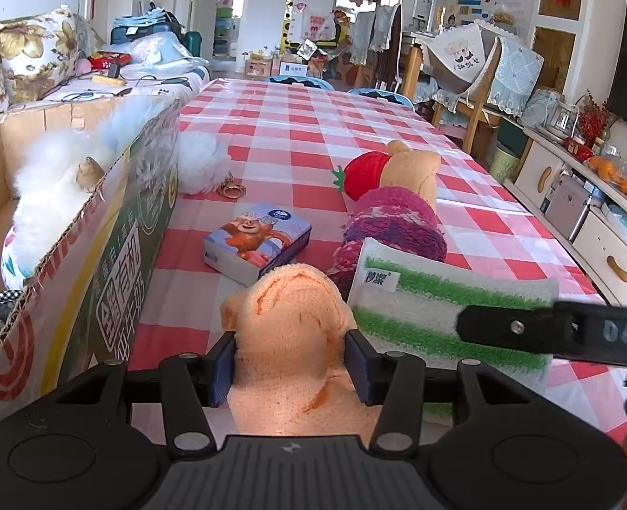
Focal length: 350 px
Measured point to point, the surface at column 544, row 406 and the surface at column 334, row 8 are 171 inches apart.
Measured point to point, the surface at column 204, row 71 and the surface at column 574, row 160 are 63 inches apart.
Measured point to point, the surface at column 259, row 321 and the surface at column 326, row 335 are 1 inch apart.
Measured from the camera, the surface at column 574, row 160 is 40 inches away.
